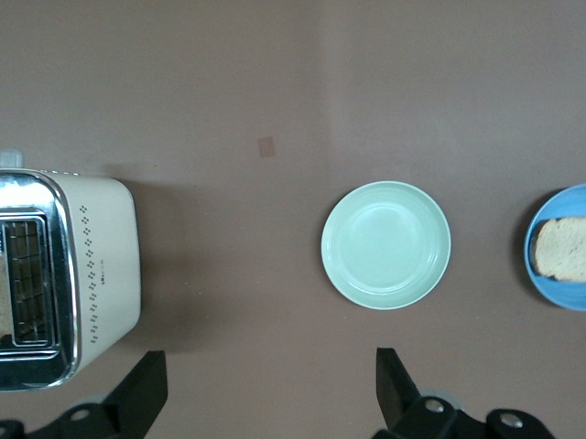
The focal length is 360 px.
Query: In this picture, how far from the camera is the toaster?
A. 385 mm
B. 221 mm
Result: A.
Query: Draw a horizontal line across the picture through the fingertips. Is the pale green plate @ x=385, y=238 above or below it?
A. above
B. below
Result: A.
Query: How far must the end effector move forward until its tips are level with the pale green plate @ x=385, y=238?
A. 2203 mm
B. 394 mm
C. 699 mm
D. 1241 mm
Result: B.
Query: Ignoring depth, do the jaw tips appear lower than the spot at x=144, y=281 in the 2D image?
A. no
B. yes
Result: B.
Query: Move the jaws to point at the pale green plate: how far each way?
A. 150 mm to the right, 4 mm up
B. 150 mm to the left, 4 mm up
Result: A.
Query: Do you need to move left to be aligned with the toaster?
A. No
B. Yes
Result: B.
